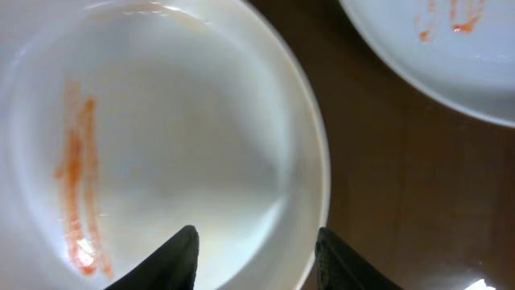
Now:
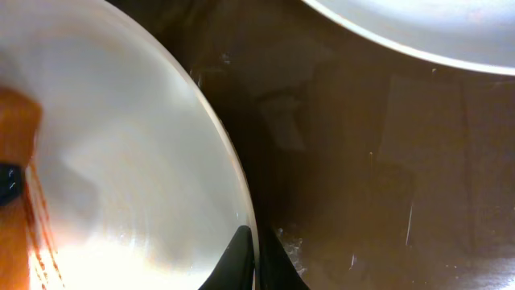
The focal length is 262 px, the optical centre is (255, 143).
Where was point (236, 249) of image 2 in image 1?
on the gripper
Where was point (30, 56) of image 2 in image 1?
[108, 28]
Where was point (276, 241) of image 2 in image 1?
on the gripper
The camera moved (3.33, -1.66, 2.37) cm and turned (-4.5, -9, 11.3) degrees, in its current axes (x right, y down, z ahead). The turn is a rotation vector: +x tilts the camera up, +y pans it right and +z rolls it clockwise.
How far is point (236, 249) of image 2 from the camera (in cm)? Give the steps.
Same point in image 1: it moves with the camera, so can't triangulate
Estimated depth ≈ 7.4 cm
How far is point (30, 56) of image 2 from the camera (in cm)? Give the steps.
Same point in image 1: (108, 28)
Lens distortion: small
With the camera's turn undone = (108, 28) rotated by (4.5, 9, -11.3) degrees = (134, 39)
Shift in x = 134 - 30 = 104 px
Pixels from centre = 134 - 255 = -121 px
Depth = (focal length · move right - pixels from centre · move ahead) / shift = (262 · 3.33 - (-121) · 2.37) / 104 = (872.46 - (-286.77)) / 104 = 1159.23 / 104 = 11.1 cm
